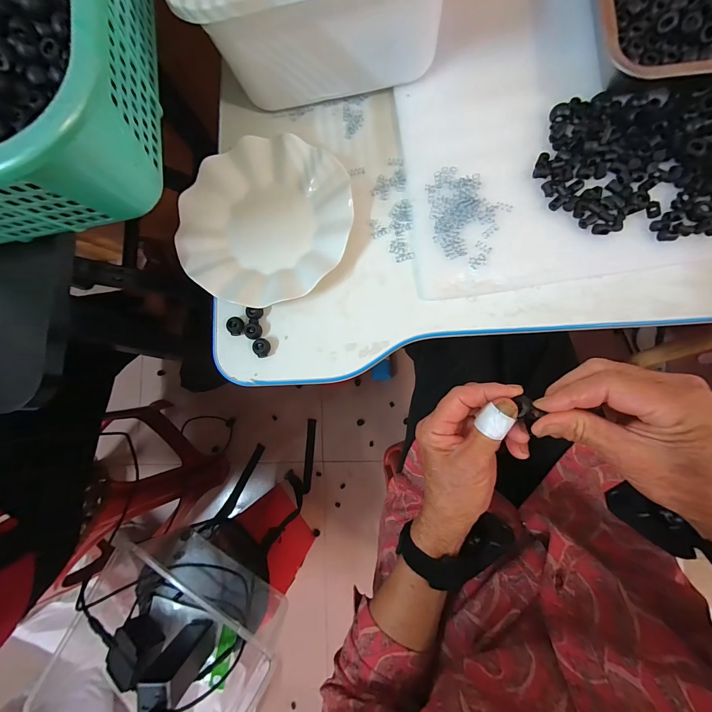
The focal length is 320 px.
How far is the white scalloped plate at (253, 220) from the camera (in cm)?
33.9
